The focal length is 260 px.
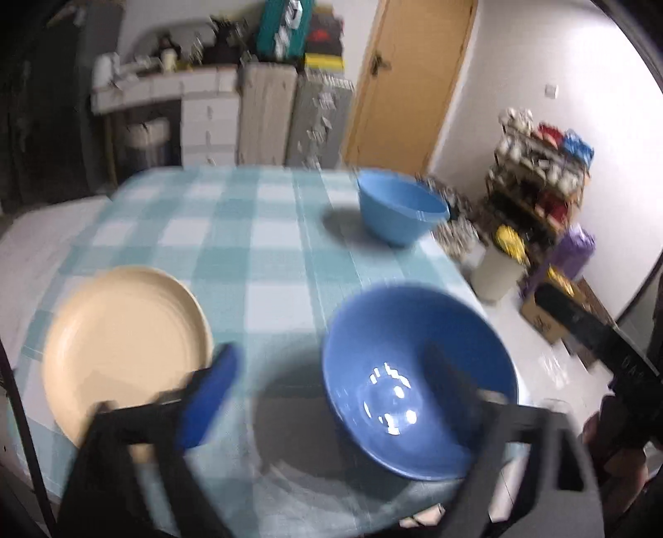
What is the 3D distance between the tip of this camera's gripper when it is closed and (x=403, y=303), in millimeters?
112

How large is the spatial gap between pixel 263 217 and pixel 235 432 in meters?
0.342

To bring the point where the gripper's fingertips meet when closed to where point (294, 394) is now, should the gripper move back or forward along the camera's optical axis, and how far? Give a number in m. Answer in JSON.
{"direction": "forward", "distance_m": 0.086}

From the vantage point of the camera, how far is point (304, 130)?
52.59 inches

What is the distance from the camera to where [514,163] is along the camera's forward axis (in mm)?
1266

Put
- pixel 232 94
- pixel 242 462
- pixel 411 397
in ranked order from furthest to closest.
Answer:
pixel 232 94 → pixel 411 397 → pixel 242 462

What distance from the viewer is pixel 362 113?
5.887 ft

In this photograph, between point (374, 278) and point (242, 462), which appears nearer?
point (242, 462)

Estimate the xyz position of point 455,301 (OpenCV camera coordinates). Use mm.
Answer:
(117, 25, 216)

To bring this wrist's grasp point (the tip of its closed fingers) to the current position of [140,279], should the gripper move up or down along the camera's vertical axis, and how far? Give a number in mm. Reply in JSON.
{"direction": "up", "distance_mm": 30}

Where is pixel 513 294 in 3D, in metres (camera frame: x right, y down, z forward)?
(1.093, 0.119, 1.221)

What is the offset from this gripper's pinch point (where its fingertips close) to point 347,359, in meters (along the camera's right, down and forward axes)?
(0.014, 0.033, 0.064)

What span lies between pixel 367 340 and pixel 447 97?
257.8 centimetres

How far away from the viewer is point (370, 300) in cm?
20.4

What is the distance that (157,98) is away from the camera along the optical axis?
91.4 centimetres

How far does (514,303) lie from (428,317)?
4.359ft

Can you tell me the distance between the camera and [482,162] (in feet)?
5.675

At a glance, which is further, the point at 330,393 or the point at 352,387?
the point at 352,387

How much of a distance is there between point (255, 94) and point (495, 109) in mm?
1862

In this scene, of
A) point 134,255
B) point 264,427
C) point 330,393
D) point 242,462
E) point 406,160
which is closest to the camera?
point 330,393

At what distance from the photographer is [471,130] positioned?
1.760 meters

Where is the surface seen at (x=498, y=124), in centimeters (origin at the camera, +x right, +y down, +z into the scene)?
(138.1, -123.1, 146.1)

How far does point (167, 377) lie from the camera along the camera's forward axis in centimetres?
17.9

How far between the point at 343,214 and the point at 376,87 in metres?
1.858

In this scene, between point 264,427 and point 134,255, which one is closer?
point 264,427

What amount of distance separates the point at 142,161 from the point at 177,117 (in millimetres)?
348

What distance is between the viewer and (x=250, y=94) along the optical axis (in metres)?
1.101
